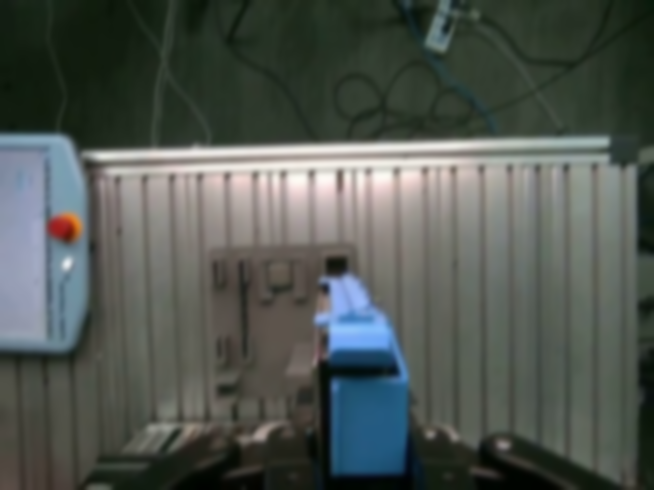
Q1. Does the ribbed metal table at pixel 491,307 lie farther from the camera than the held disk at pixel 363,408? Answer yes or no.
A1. yes

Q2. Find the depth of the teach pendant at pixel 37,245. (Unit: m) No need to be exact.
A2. I'd estimate 0.55 m.

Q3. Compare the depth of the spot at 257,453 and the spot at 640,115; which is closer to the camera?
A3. The spot at 257,453, I think.

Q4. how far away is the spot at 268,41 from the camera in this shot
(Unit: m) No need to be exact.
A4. I'd say 1.41 m.

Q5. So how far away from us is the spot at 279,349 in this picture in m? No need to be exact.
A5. The camera is 0.57 m from the spot at 279,349.

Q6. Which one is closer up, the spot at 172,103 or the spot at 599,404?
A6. The spot at 599,404 sits closer.

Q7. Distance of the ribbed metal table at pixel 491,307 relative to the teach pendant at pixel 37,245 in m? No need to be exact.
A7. ~0.64 m

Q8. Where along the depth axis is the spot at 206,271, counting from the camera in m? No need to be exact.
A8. The camera is 0.58 m from the spot at 206,271.

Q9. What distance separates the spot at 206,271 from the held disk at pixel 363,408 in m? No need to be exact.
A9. Best guess: 0.51 m.

